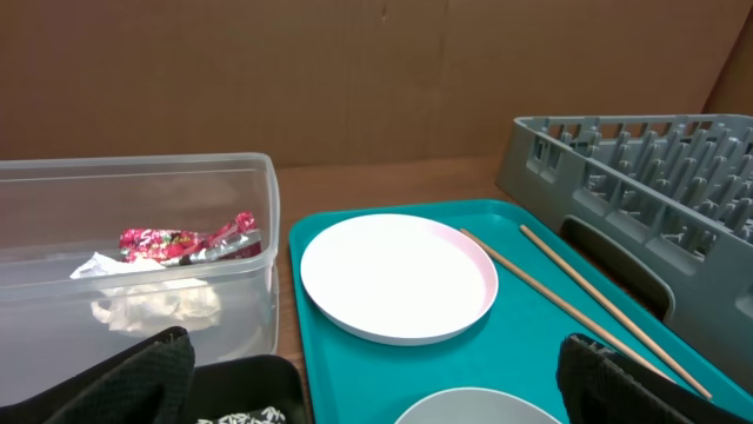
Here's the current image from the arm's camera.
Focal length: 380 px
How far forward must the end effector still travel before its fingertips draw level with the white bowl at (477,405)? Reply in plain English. The approach depth from the fingertips to the white bowl at (477,405) is about 80 millimetres.
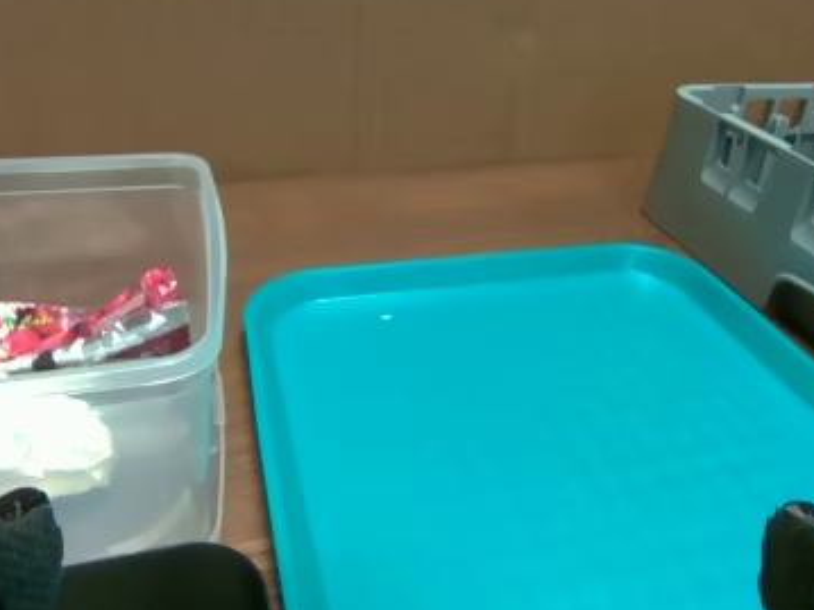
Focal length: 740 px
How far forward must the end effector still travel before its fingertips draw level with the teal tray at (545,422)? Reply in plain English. The approach depth from the fingertips to the teal tray at (545,422) is about 226 millimetres.
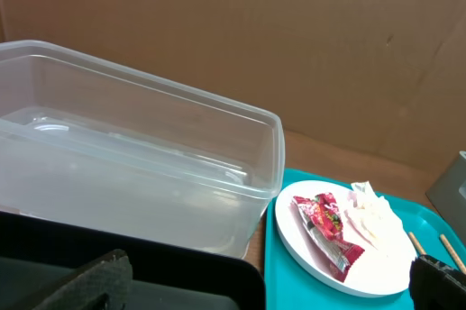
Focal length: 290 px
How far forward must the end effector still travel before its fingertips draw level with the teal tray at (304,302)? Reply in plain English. The approach depth from the fingertips to the teal tray at (304,302) is about 123 millimetres.
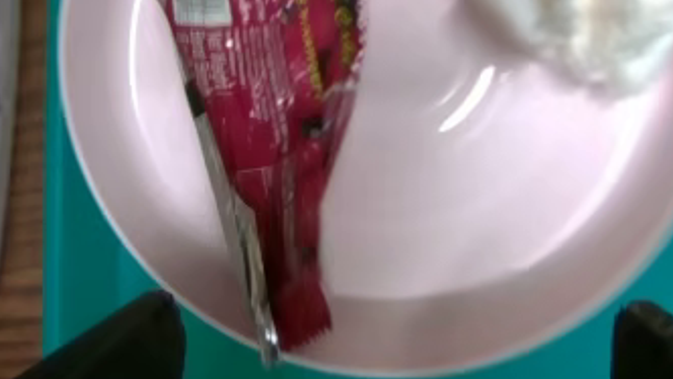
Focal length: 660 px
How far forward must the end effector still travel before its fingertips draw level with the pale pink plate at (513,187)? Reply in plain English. The approach depth from the fingertips to the pale pink plate at (513,187) is about 91 millimetres.
